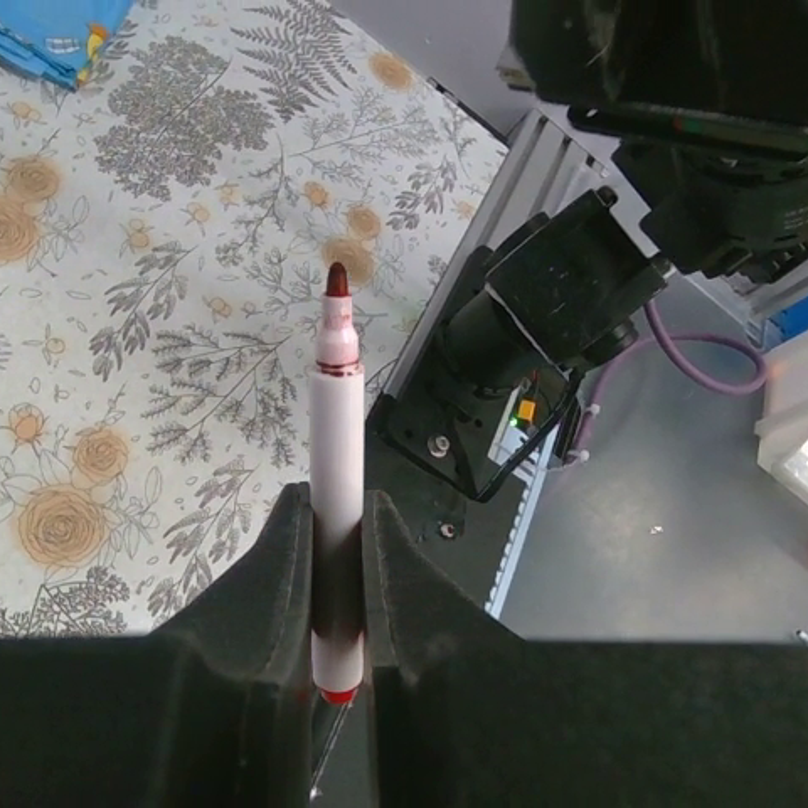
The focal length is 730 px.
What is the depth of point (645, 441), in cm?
56.3
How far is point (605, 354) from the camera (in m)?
0.402
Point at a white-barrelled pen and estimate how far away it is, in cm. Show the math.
Position in the image: (339, 391)
Edge pixels: (335, 263), (340, 702)
Size in pixels = sqrt((340 - 335)^2 + (702 - 263)^2) = 439 px
Physical size: about 7.4 cm
Depth = focal length * physical size / size in pixels = 730 * 7.4 / 439 = 12.3 cm
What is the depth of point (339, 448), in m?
0.118
